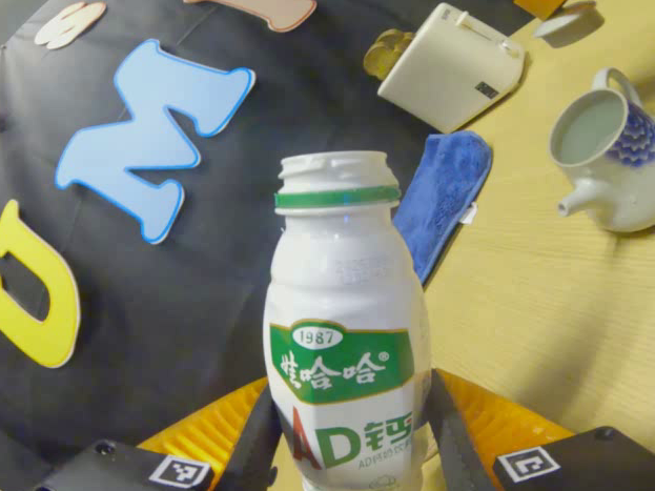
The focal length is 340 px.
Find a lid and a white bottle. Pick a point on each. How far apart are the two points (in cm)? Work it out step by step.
Lid: at (331, 180), depth ≈ 9.2 cm
White bottle: at (346, 313), depth ≈ 8.6 cm
Difference across the image ≈ 4.1 cm
Depth difference = 9.2 - 8.6 = 0.6 cm
Distance = sqrt(difference across the image^2 + depth difference^2) = sqrt(4.1^2 + 0.6^2) = 4.1 cm
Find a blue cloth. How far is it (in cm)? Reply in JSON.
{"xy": [457, 156], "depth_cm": 43.1}
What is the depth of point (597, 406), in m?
0.125
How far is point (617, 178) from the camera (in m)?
0.134
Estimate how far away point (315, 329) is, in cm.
8.6
